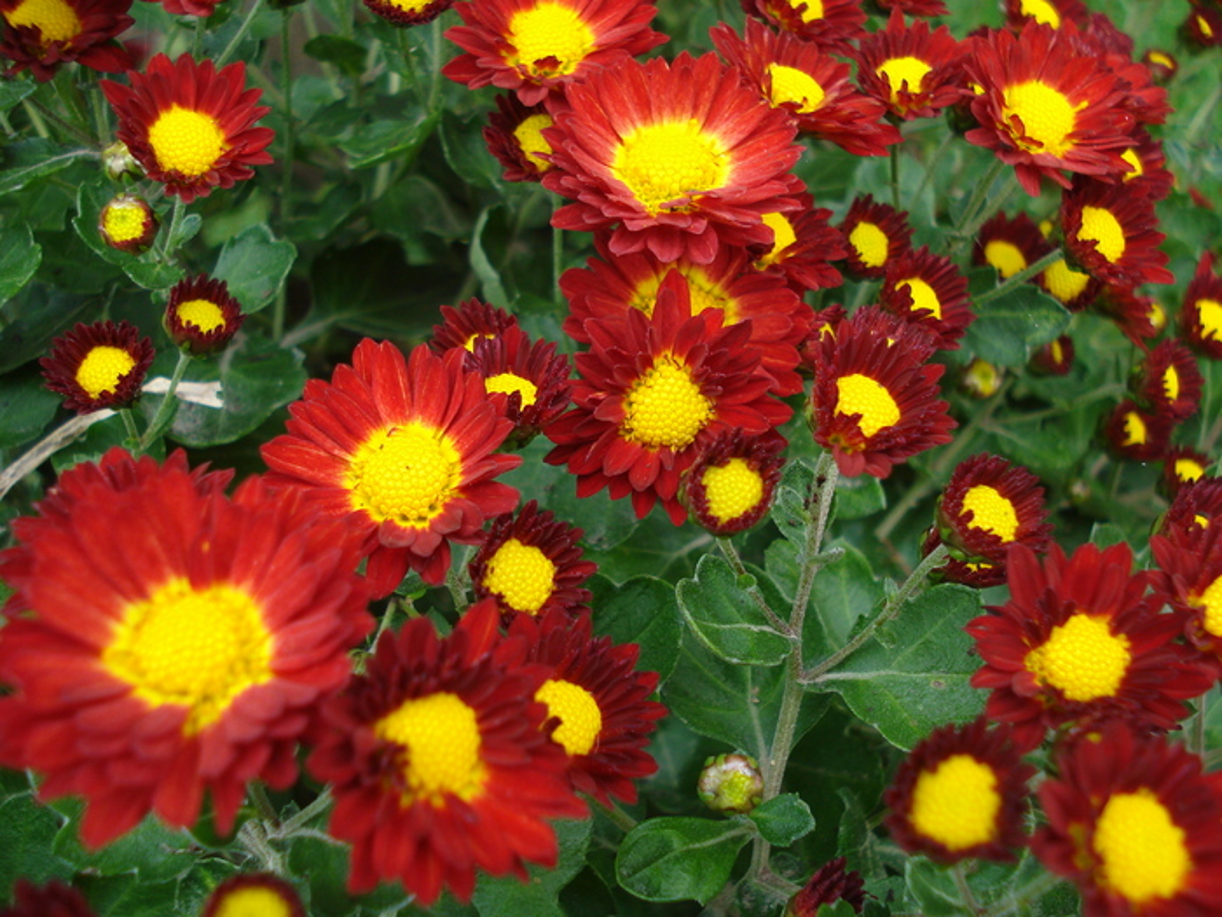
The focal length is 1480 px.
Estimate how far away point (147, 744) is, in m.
0.162
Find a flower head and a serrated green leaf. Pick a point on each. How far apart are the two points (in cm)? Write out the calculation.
Flower head: pixel (398, 456), depth: about 20.7 cm
Serrated green leaf: pixel (679, 858), depth: about 21.9 cm
Difference in the image plane: about 7.1 cm
Depth difference = 21.9 - 20.7 = 1.2 cm
Total distance = sqrt(difference in the image plane^2 + depth difference^2) = sqrt(7.1^2 + 1.2^2) = 7.2 cm
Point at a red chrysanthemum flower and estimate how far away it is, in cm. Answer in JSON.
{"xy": [444, 760], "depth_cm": 17.3}
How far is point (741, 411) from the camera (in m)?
0.219
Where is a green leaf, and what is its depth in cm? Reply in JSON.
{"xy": [915, 669], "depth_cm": 23.1}
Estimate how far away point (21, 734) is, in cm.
16.2
